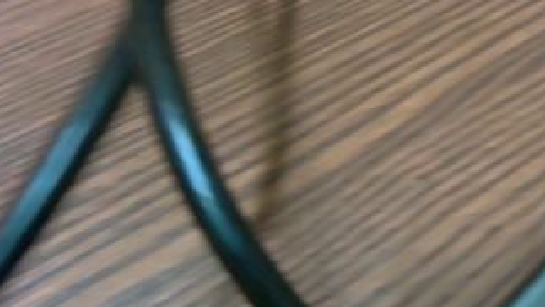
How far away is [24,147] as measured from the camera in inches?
5.68

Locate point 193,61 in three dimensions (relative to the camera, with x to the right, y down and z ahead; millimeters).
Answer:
(-21, -25, 158)

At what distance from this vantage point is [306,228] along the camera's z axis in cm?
12.4

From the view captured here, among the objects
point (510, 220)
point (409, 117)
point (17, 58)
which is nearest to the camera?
point (510, 220)

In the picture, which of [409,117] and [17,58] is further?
[17,58]

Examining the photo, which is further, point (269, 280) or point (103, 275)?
point (103, 275)

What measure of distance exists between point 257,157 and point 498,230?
0.060 meters

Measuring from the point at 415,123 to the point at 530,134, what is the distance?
0.098 ft

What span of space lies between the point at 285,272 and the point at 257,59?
0.065m

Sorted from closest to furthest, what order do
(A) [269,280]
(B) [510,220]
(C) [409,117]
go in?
(A) [269,280] → (B) [510,220] → (C) [409,117]

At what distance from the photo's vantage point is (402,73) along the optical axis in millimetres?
150

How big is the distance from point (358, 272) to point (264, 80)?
61mm

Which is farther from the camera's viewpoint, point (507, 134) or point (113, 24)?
point (113, 24)

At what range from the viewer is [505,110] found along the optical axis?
140 millimetres

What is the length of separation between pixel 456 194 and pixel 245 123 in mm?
56

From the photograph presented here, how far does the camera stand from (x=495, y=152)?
132 millimetres

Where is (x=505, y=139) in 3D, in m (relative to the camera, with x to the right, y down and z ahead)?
(0.060, -0.004, 0.134)

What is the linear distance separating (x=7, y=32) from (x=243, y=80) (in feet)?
0.231

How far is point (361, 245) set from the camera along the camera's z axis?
120mm

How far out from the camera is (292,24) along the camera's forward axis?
164 millimetres

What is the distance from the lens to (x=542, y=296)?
0.344ft

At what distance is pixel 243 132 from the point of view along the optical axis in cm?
14.2

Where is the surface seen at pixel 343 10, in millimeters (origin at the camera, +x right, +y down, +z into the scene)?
(22, -43, 166)
